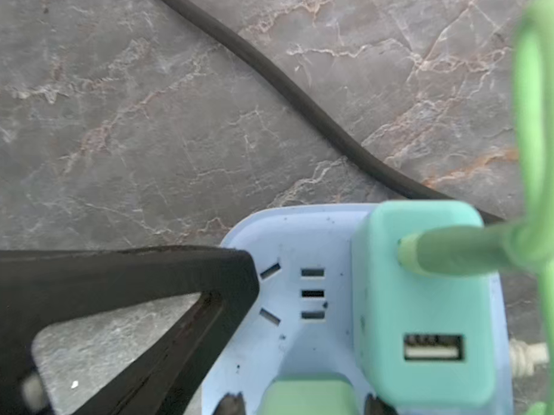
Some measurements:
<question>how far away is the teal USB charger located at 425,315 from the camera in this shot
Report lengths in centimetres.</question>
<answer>~8.3 cm</answer>
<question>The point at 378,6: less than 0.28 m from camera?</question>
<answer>yep</answer>
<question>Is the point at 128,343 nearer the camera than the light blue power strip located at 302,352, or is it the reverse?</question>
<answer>the light blue power strip located at 302,352</answer>
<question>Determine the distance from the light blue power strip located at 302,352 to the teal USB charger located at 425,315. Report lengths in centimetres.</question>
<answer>~5.8 cm</answer>
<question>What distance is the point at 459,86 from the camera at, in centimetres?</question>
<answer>~16.3 cm</answer>
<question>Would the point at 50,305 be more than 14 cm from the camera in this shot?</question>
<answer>nope</answer>
